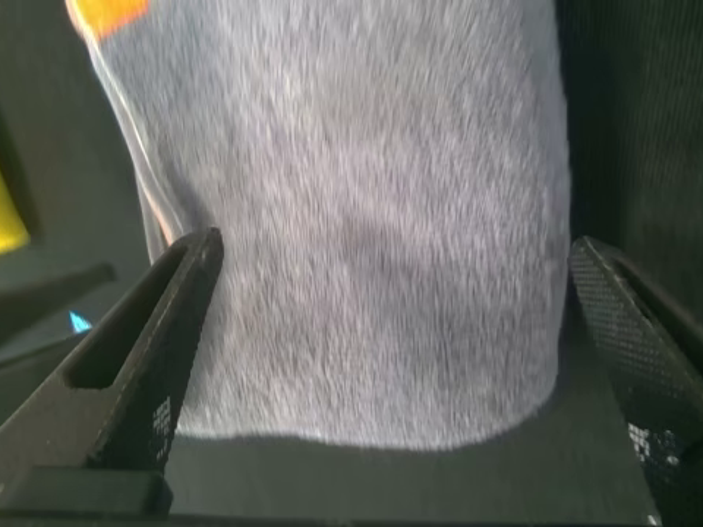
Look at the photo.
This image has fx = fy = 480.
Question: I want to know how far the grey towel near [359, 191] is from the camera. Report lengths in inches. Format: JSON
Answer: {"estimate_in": 5.5}

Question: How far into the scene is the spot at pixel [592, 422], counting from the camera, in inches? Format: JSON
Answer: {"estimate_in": 6.8}

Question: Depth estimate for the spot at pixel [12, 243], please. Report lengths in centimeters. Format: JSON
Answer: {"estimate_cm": 29.7}

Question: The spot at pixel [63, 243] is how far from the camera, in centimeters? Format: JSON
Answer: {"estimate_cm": 29.7}

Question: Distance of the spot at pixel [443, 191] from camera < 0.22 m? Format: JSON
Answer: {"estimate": true}

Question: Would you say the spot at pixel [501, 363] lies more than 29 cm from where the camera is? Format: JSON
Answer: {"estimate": false}

